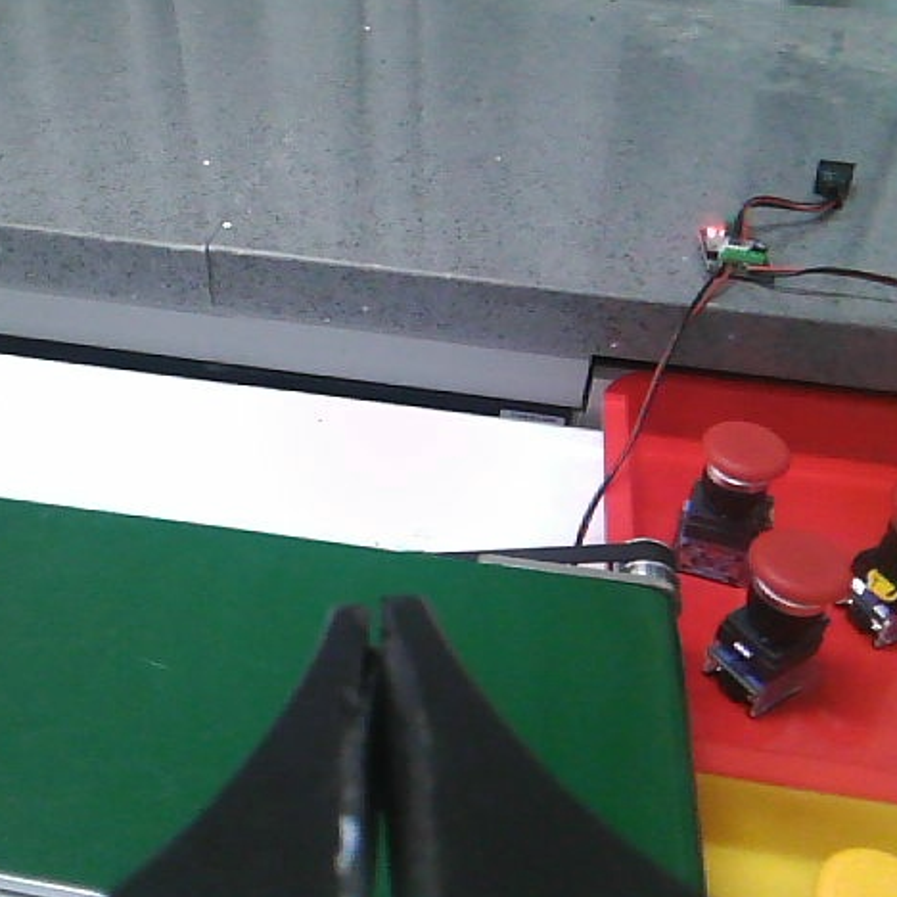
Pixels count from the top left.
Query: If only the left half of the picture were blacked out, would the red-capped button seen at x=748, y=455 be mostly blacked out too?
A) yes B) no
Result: B)
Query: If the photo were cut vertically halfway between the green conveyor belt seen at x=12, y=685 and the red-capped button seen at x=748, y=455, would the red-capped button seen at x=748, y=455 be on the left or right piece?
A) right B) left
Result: A)
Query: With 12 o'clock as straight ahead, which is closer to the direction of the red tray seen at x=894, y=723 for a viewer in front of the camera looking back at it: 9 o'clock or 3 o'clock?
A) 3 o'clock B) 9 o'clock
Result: B)
